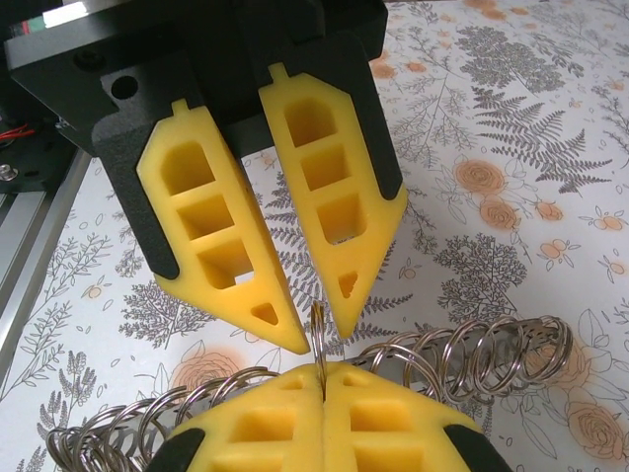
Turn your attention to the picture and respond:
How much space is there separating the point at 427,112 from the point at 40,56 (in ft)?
1.114

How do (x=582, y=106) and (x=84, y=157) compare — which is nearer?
(x=84, y=157)

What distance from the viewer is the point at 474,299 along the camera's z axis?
24.2cm

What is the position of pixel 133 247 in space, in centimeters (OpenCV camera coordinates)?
(-12.6, 0.8, 26.9)

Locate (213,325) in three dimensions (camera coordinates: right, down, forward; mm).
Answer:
(-61, 54, 232)

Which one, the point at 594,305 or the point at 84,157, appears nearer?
the point at 594,305

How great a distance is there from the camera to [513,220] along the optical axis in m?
0.282

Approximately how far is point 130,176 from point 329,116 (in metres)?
0.048

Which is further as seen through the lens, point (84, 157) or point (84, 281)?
point (84, 157)

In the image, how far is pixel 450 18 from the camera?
0.499m

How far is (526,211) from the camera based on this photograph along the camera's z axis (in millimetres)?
287

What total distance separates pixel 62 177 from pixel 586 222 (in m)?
0.410

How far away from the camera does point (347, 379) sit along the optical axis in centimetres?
8.1

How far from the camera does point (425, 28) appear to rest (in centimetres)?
48.1

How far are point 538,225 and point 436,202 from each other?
0.074 m

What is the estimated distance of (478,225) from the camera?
0.915 ft

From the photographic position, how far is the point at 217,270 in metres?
0.100
